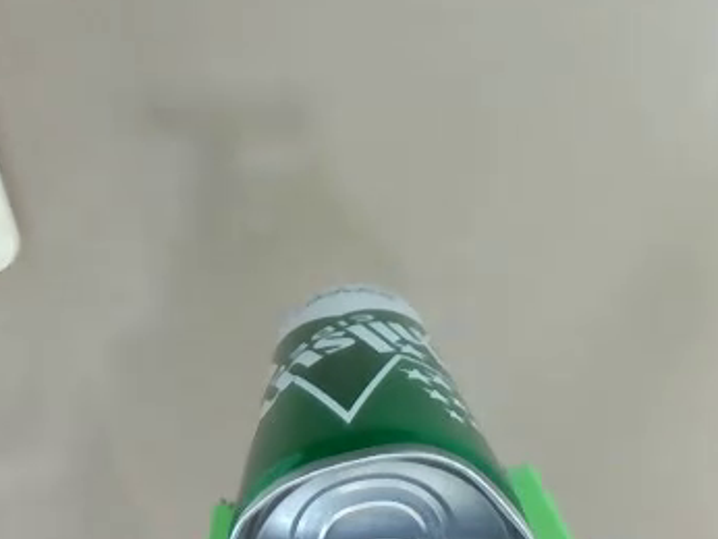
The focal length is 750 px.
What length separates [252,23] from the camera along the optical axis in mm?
361

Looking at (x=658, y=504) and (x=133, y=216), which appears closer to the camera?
(x=133, y=216)

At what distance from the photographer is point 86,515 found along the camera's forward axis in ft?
1.199

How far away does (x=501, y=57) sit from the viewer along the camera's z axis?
390mm

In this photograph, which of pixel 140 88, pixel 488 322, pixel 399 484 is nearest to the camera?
pixel 399 484

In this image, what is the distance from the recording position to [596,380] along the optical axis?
0.420 meters

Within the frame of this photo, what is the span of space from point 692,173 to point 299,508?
0.387 meters

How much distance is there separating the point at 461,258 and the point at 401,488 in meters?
0.292

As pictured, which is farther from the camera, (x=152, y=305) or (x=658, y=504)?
(x=658, y=504)

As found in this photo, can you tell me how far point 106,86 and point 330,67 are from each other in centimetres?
11.3

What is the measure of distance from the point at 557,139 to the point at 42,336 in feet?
0.957

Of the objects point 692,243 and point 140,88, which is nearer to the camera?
point 140,88

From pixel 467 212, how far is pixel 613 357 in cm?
12.5

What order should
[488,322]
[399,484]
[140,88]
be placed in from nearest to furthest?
1. [399,484]
2. [140,88]
3. [488,322]

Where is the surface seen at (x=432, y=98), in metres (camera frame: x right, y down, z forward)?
(0.039, -0.089, 0.384)

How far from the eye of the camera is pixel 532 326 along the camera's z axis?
408mm

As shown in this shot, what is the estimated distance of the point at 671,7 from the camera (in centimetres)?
40.9

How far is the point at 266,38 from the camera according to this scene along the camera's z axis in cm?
36.3

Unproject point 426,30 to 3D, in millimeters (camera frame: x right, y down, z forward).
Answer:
(36, -126, 380)

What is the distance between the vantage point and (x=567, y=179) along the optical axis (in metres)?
0.404

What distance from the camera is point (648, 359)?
426mm

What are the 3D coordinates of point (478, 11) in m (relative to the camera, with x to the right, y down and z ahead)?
(0.064, -0.139, 0.385)
